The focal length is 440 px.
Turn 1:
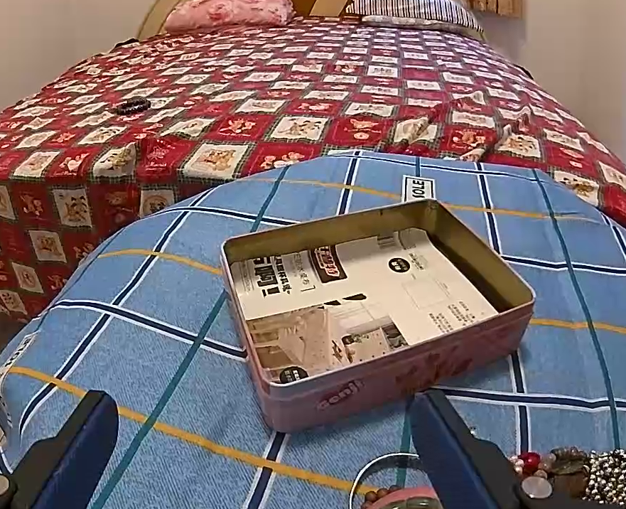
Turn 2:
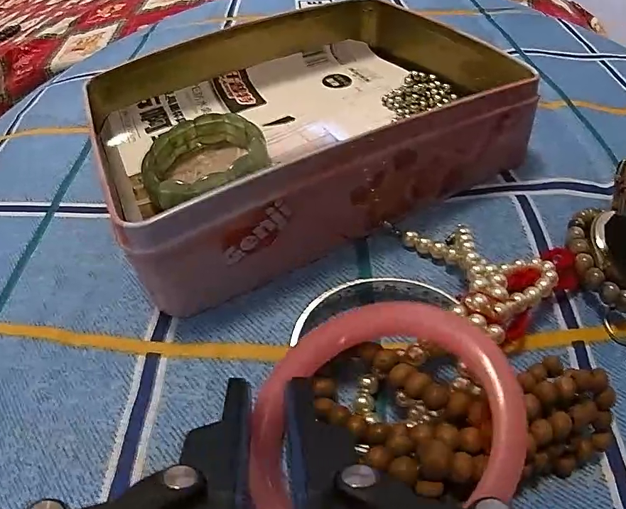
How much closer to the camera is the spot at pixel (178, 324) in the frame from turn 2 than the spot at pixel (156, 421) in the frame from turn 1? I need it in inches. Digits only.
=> 3.5
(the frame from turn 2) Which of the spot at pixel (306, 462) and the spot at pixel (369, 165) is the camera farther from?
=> spot at pixel (369, 165)
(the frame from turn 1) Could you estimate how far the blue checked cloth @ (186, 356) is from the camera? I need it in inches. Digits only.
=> 11.5
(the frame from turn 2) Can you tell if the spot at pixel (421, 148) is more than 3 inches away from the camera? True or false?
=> true
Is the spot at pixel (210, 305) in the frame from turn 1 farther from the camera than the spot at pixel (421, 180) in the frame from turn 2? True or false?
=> true
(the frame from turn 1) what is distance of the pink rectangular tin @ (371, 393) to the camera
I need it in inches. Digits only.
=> 10.0
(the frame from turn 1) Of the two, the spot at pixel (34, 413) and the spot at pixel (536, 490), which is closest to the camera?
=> spot at pixel (536, 490)
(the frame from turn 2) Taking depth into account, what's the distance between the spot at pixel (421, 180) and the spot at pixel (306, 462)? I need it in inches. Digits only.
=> 5.0
